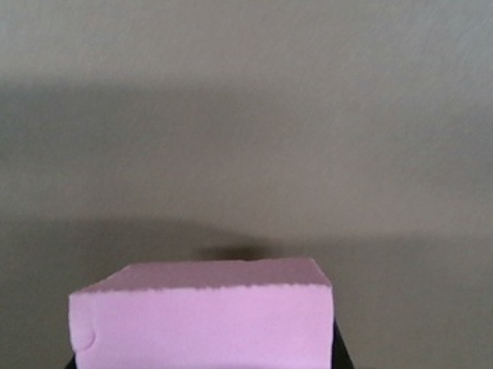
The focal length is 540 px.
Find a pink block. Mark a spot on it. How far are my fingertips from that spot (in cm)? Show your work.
Where the fingertips would meet: pixel (217, 336), depth ~ 16.4 cm
Pink block: pixel (202, 354), depth ~ 12.3 cm
Ahead = object depth - fingertip depth = 12.3 - 16.4 = -4.1 cm
Right of the fingertips ~ -0.1 cm
Down from the fingertips ~ -1.1 cm
Distance = sqrt(ahead**2 + right**2 + down**2) = sqrt((-4.1)**2 + (-0.1)**2 + (-1.1)**2) = 4.2 cm
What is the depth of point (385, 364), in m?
0.209
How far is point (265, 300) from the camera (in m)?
0.121
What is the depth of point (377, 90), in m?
0.195
